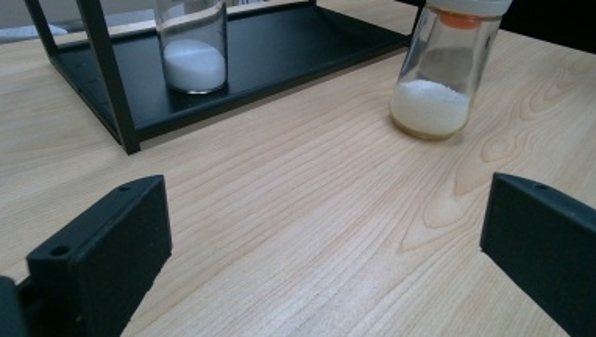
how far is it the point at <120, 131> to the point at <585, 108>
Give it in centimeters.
About 48.8 cm.
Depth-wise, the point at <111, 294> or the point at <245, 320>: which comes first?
The point at <111, 294> is closer to the camera.
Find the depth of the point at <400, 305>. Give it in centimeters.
17.7 cm, roughly.
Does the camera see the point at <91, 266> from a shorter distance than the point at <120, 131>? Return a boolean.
True
